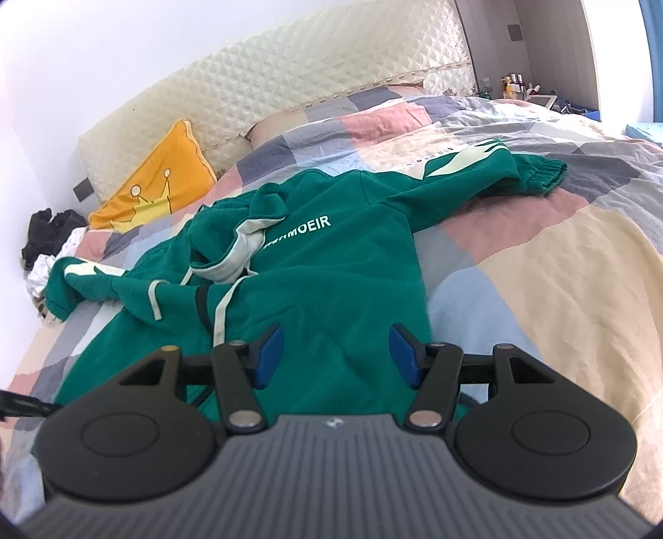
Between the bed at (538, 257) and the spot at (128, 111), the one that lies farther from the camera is the spot at (128, 111).
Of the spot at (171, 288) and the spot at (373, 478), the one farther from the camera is the spot at (171, 288).
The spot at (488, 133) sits 677 millimetres from the camera.
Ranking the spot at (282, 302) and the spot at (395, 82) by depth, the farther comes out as the spot at (395, 82).
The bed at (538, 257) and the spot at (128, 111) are 1430 millimetres apart.
